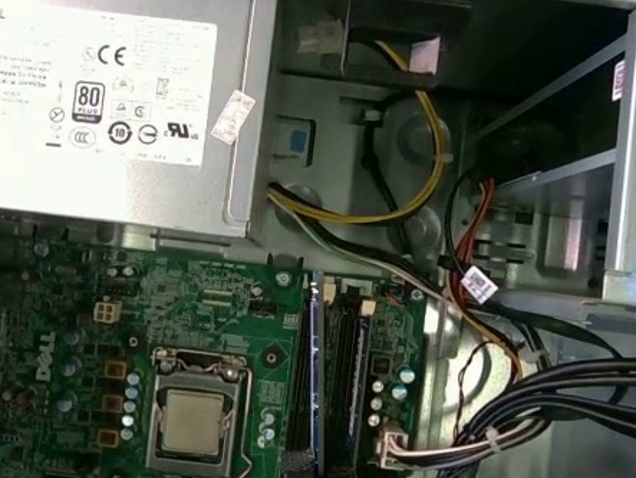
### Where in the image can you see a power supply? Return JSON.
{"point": [43, 88]}

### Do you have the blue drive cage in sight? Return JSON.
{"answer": false}

